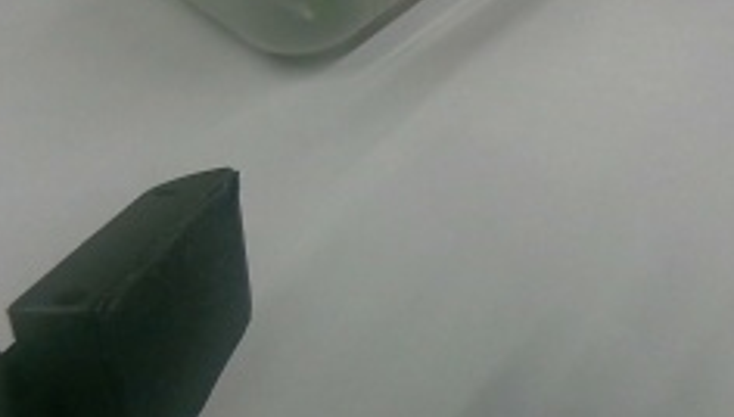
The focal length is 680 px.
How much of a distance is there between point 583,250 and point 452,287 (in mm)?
32

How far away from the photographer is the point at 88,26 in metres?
0.242

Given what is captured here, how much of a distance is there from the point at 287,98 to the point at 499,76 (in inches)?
2.43

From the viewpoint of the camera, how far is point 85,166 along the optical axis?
20.1 cm

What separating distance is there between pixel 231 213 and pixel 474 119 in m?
0.097

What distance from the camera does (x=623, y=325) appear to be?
140 mm

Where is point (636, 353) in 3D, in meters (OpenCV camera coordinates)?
(0.057, 0.031, 0.136)

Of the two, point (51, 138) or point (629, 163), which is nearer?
point (629, 163)

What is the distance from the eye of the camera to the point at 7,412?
0.220 feet

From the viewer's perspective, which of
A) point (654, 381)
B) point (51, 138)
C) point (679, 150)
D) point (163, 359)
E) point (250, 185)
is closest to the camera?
point (163, 359)

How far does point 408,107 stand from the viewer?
0.629ft

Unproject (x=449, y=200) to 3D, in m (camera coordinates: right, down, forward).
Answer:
(0.021, -0.002, 0.169)

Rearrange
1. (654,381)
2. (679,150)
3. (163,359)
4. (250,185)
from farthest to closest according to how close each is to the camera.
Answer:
(250,185) > (679,150) > (654,381) > (163,359)

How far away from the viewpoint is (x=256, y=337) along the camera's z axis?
157 mm

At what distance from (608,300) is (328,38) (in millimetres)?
108

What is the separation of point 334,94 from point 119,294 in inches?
5.17

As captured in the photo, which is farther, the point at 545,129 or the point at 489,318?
the point at 545,129

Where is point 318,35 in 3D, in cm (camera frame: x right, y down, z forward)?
(-1.3, -4.9, 19.6)

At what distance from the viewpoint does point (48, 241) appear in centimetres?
18.7

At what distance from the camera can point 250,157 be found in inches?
7.54

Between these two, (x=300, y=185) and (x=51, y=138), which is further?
(x=51, y=138)

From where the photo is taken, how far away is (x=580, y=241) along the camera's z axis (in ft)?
0.507

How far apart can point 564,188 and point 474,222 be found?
2.4 cm
